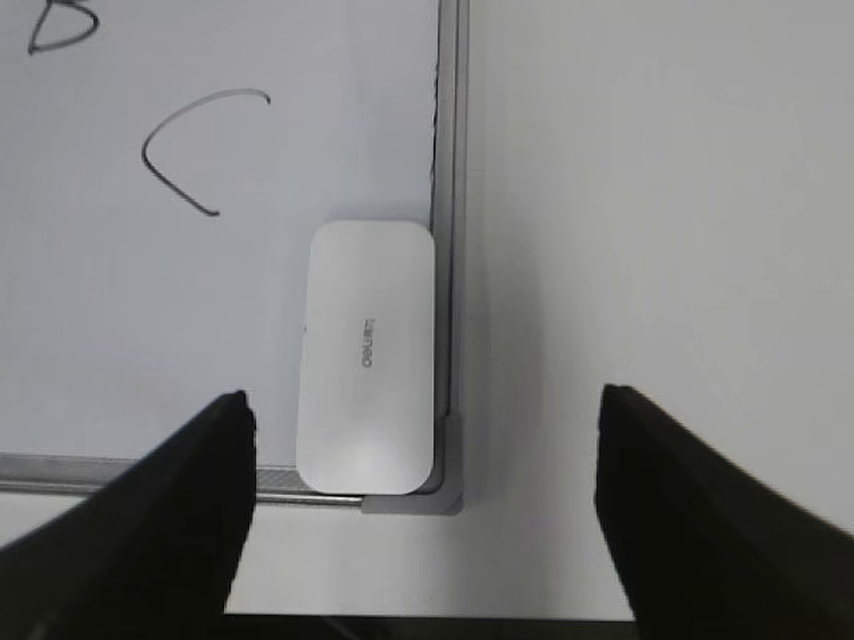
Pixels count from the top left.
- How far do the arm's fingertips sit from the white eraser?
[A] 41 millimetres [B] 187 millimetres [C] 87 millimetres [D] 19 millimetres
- [B]
